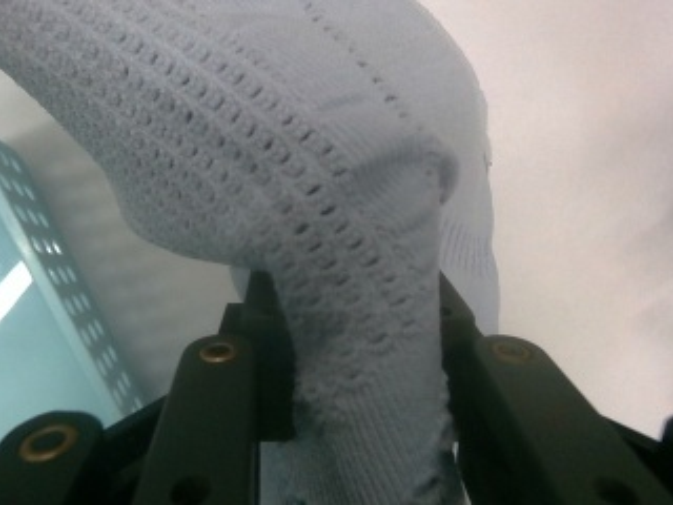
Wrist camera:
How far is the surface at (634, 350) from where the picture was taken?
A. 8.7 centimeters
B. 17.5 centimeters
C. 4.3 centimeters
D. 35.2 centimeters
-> D
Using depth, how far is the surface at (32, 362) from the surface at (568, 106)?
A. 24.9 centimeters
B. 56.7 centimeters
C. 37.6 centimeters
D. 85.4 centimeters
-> C
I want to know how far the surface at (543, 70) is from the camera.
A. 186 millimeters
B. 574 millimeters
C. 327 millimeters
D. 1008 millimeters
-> C
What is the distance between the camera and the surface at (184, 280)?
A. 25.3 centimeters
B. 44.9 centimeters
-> A
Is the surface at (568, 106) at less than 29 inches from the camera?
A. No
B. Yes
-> B
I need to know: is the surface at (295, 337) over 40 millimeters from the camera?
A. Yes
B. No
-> A
